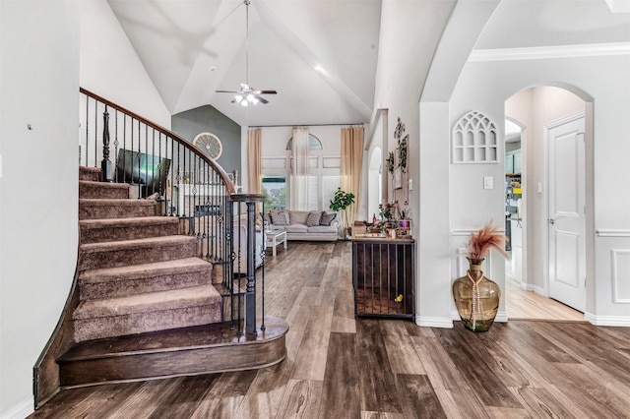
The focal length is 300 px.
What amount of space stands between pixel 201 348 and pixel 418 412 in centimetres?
133

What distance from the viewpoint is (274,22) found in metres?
6.03

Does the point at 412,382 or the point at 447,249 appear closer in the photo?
the point at 412,382

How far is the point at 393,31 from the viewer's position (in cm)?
394

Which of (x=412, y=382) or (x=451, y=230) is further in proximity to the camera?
(x=451, y=230)

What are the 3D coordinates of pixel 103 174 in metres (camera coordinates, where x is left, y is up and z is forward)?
(2.52, 0.42, 3.58)

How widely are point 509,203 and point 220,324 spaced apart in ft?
17.8

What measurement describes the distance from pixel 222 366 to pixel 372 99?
646cm

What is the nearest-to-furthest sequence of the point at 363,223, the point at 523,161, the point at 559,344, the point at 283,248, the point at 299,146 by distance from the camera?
the point at 559,344 → the point at 523,161 → the point at 363,223 → the point at 283,248 → the point at 299,146

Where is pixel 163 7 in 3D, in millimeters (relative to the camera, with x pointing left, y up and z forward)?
(2613, 3499, 5191)

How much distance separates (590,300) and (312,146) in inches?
313

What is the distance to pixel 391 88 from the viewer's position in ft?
13.9

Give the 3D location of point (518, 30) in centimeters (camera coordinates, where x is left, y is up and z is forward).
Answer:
(-171, 151, 253)

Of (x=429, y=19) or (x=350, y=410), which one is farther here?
(x=429, y=19)

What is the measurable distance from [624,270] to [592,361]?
3.84ft

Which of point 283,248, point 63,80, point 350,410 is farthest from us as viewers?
point 283,248

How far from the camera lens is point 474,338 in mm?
2443

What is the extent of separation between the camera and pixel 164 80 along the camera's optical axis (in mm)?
6355

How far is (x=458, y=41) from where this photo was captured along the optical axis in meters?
2.12

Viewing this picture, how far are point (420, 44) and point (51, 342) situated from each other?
3465mm

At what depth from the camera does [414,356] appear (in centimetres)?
216

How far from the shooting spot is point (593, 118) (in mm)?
2736

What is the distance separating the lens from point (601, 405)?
1.63m
